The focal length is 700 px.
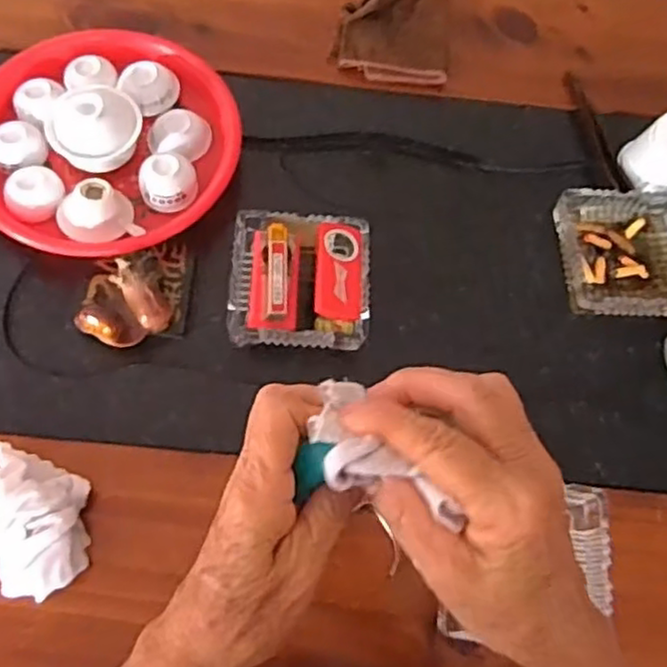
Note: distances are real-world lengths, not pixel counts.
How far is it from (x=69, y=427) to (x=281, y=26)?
47.7 cm

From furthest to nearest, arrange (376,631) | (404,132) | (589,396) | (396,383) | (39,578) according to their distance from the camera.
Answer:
1. (404,132)
2. (589,396)
3. (376,631)
4. (39,578)
5. (396,383)

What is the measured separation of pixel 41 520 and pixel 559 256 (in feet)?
1.664

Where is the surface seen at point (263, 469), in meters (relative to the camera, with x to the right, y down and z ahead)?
(-0.030, 0.057, 0.299)

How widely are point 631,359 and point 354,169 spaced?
31.5 cm

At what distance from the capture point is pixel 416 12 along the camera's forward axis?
74.2 centimetres

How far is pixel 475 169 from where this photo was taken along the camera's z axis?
0.712m

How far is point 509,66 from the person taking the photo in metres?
0.746

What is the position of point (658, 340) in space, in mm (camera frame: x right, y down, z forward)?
(296, 4, 657)

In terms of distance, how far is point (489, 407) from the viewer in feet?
0.970

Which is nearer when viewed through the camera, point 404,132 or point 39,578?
point 39,578

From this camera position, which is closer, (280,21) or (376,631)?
(376,631)

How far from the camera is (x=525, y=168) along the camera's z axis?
71.7 centimetres

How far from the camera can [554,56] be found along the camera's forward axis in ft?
2.493

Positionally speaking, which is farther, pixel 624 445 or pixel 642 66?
pixel 642 66

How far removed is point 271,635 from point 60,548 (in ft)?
0.869

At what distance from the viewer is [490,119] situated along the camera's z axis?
0.726m

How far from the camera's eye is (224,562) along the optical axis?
0.293 m

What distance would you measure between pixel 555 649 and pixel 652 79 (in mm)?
666

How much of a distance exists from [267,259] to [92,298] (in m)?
0.159

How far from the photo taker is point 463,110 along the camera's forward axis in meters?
0.726

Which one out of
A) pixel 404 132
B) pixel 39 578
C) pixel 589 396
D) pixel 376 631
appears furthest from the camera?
pixel 404 132

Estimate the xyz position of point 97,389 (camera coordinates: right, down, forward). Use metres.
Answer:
(-0.200, 0.046, 0.585)
